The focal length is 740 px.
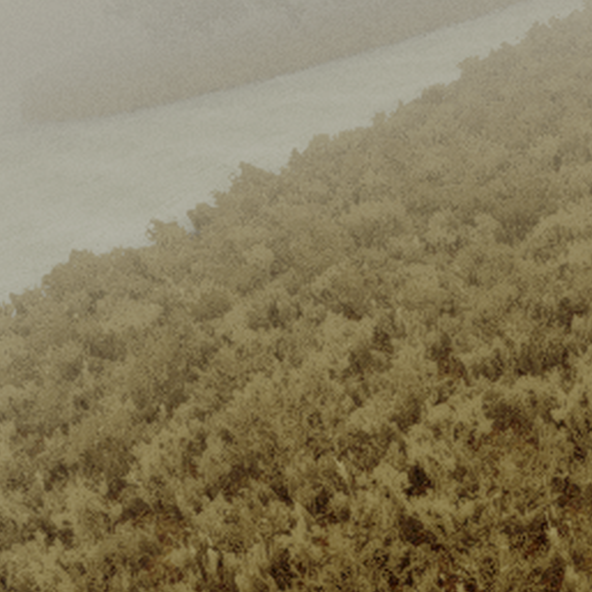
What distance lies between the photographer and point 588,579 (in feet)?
15.5

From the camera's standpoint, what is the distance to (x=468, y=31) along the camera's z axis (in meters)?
29.3

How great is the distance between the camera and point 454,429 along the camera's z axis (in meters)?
6.19

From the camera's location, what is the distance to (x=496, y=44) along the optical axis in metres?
24.9

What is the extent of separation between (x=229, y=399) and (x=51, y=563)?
2.31 meters

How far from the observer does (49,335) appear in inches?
400

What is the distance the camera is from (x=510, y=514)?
5032mm

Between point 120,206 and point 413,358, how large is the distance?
1285cm

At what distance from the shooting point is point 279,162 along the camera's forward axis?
17797 millimetres

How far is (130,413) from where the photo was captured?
7.94 meters

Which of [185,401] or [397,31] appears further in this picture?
[397,31]

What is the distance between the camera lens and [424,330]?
768 centimetres

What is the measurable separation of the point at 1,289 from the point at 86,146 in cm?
1284

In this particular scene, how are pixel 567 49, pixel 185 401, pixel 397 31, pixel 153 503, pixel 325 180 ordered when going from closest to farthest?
1. pixel 153 503
2. pixel 185 401
3. pixel 325 180
4. pixel 567 49
5. pixel 397 31

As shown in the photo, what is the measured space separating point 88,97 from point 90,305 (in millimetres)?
26550

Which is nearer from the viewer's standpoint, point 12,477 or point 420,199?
point 12,477

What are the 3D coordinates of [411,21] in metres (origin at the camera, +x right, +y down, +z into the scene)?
(5.17, -12.19, 31.63)

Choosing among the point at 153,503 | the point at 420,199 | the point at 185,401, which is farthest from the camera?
the point at 420,199

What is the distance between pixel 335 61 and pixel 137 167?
38.5ft

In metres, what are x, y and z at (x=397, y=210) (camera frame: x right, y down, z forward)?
(1.52, -1.27, 10.65)

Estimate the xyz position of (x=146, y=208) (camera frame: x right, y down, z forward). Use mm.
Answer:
(-3273, -2051, 17523)

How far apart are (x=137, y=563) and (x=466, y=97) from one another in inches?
492

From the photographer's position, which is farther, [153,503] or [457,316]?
[457,316]
